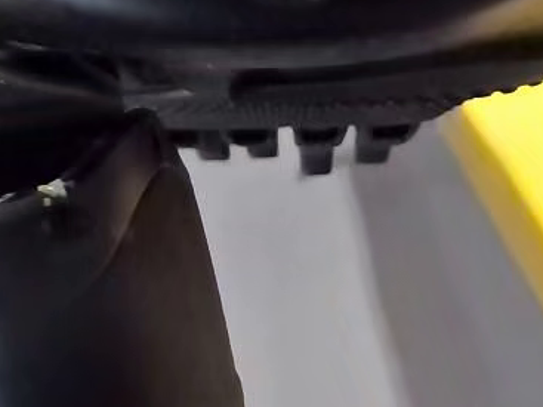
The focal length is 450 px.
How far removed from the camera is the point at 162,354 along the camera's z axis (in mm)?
66

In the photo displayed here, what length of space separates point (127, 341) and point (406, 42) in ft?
0.18

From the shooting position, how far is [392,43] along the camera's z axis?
62mm

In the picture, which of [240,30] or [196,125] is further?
[196,125]

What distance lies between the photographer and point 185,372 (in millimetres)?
71

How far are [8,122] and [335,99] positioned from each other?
0.05 m

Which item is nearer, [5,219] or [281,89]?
[5,219]

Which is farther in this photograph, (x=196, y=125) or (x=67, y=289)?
(x=196, y=125)

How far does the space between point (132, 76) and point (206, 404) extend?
0.05 metres

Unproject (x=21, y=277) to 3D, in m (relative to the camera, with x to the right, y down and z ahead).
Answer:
(-0.030, 0.009, 0.053)

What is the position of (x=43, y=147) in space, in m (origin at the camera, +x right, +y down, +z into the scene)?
(-0.035, -0.008, 0.066)

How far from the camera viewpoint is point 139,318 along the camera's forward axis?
63 mm

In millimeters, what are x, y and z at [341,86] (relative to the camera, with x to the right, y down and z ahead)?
(11, -18, 72)

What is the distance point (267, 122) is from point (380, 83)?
0.073 ft

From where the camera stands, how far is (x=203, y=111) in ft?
0.25

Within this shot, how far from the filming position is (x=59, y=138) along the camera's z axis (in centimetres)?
6.6

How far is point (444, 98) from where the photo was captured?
7.5cm

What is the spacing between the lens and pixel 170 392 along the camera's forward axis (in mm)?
67

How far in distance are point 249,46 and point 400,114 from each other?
32 mm

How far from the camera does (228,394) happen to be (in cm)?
8.3
